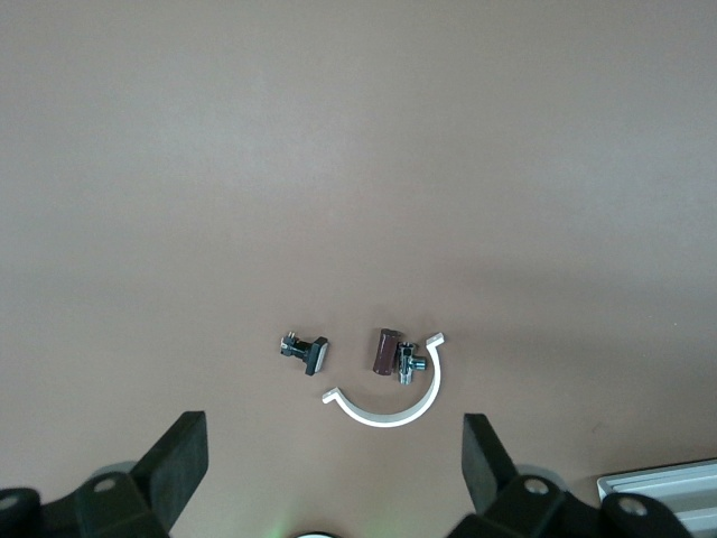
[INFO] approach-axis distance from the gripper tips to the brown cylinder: 0.44 m
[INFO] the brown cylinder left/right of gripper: Right
